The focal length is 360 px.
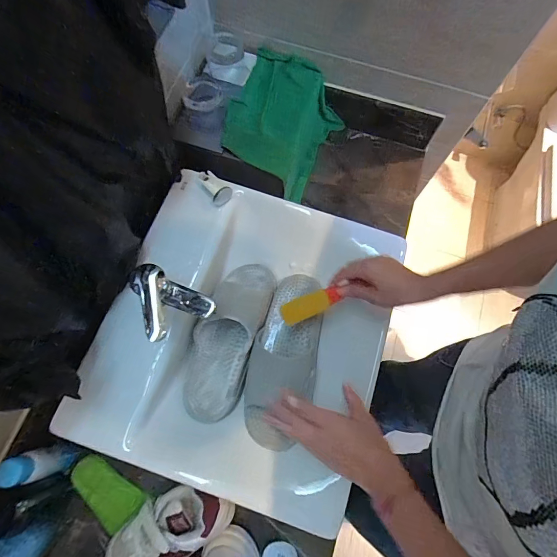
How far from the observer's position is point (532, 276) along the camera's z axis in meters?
0.410

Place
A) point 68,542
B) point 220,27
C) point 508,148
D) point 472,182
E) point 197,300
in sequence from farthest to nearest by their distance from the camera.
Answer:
point 472,182
point 508,148
point 220,27
point 68,542
point 197,300

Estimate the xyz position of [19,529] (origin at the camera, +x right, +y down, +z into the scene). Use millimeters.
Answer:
(-353, 341, 531)

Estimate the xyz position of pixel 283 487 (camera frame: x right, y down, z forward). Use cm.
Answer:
(0.8, 28.5, 51.5)

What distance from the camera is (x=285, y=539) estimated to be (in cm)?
58.7

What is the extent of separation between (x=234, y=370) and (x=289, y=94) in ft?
1.855

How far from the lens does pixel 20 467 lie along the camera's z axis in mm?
507

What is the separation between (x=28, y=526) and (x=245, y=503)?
0.310 metres

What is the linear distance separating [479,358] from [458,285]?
0.105 metres

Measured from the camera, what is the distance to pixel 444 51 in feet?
1.860

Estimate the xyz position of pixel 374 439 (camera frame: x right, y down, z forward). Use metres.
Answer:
(0.113, 0.185, 0.427)

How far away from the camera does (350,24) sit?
584mm

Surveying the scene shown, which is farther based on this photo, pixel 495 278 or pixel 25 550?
pixel 25 550

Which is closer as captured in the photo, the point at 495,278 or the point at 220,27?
the point at 495,278

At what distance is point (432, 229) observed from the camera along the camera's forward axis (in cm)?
152.0

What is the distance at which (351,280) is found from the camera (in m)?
0.513

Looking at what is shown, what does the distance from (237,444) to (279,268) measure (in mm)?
284

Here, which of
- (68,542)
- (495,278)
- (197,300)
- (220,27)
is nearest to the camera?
(495,278)

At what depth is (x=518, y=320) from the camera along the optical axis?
0.742 ft

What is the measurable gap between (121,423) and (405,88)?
744 millimetres

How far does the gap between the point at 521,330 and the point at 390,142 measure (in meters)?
0.672

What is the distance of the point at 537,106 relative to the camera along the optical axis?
3.704ft
